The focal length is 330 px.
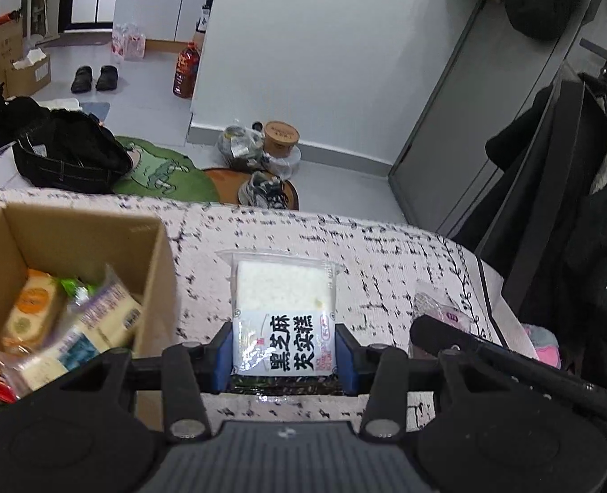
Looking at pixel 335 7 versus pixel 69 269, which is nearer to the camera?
pixel 69 269

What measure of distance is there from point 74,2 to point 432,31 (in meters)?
2.752

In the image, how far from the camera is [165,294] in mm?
224

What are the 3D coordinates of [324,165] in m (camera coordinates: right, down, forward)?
(0.092, -0.351, 1.422)

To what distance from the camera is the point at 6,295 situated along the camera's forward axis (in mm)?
198

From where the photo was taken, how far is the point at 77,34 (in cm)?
185.6

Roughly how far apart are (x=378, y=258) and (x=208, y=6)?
4.326 feet

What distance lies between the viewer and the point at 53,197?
12.36 inches

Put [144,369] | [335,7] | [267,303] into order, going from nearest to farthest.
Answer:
[144,369] < [267,303] < [335,7]

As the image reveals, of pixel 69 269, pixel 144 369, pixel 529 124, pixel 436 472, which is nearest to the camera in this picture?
pixel 436 472

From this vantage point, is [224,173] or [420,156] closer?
[224,173]

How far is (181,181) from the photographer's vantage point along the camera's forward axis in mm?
1067

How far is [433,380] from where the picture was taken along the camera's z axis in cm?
9.1

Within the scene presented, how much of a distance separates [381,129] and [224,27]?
2.496ft

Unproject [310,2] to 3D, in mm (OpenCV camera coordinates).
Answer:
(37, -834, 923)

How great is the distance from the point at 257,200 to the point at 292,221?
0.631m

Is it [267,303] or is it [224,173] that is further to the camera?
[224,173]

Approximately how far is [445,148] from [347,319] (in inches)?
42.02

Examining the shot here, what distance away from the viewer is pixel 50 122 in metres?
0.734

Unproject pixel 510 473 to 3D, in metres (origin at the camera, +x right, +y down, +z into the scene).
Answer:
(0.038, 0.040, 0.040)

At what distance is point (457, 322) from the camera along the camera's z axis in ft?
0.600

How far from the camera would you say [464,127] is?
3.469 ft

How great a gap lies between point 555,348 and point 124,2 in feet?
8.600
